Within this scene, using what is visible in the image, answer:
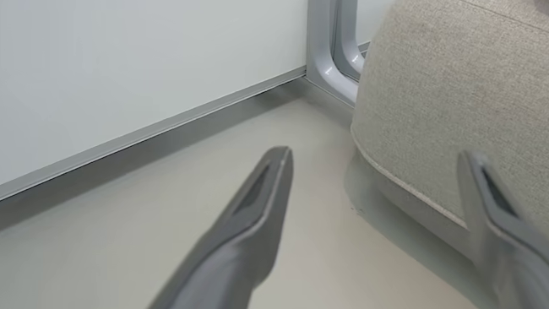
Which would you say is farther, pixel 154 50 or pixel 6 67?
pixel 154 50

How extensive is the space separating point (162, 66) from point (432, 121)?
33.0cm

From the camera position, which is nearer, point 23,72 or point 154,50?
point 23,72

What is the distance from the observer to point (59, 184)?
57.8 cm

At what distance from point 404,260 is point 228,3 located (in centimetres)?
38.7

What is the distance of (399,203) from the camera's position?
1.506 ft

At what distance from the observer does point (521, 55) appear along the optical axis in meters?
0.296

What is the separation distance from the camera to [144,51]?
503mm

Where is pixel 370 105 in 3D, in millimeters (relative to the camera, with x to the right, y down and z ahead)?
(104, -54, 440)

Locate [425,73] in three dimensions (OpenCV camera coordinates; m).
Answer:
(0.137, -0.075, 0.358)

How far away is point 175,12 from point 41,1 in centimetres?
13.2

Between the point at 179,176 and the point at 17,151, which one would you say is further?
the point at 179,176

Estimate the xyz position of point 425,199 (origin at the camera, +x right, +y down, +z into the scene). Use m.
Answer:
(0.157, 0.048, 0.413)

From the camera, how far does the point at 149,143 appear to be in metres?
0.639

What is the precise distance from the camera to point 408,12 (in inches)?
14.68

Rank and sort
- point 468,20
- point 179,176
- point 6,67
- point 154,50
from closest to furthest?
point 468,20
point 6,67
point 154,50
point 179,176

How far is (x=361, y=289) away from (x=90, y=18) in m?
0.401

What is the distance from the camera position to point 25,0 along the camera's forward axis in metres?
0.406

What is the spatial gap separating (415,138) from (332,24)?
0.334 meters

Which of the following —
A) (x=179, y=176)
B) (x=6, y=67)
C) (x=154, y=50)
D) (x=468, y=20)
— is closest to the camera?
(x=468, y=20)

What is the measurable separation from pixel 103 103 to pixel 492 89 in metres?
0.417

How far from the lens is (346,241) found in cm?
50.8

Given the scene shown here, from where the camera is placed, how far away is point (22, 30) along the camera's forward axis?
419mm
